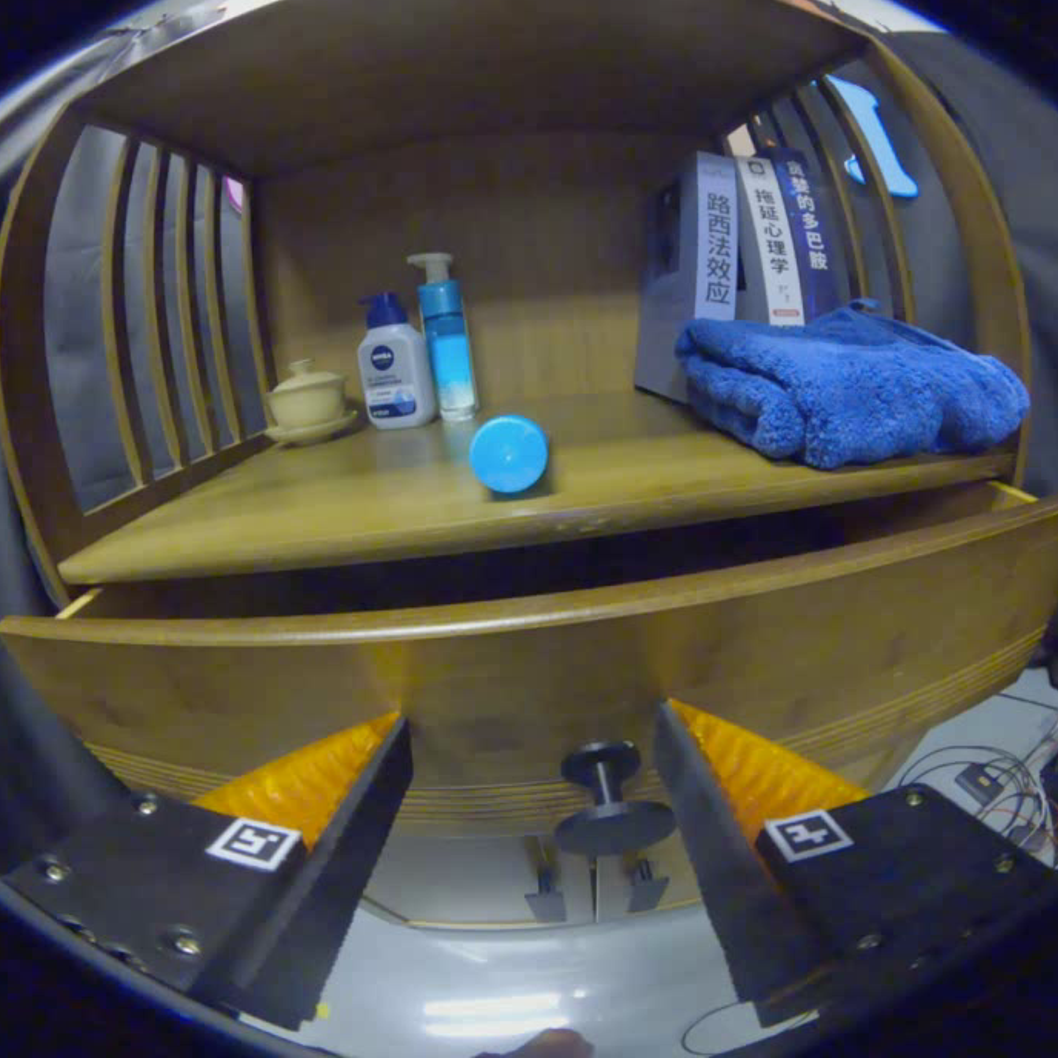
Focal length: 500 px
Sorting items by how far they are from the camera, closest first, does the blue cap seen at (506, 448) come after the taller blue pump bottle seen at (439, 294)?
no
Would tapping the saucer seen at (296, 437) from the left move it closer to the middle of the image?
yes
